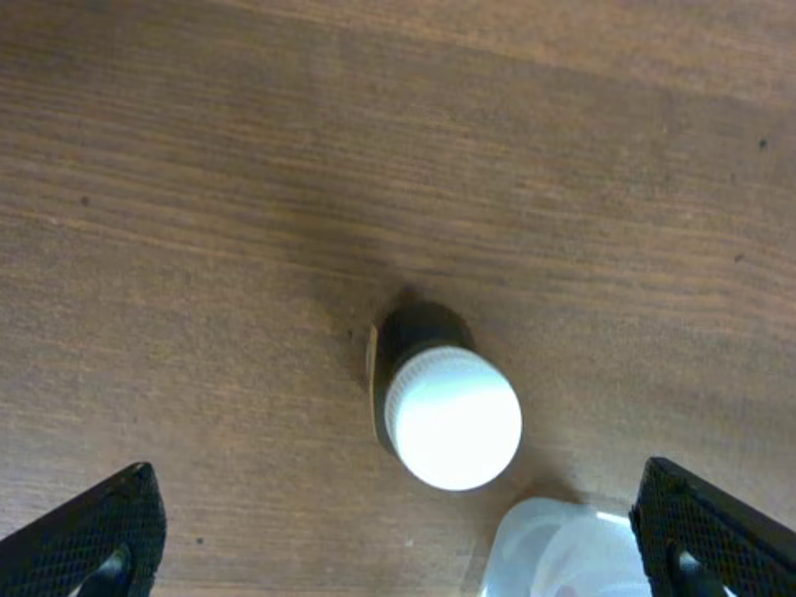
Question: With a tolerance of 1 inch, is the gripper pointed at the white cap at (451, 417)?
Answer: yes

Question: How far away does the white cap at (451, 417) sit from the point where this was shot? Tell me briefly.
Answer: Estimated at 4.7 inches.

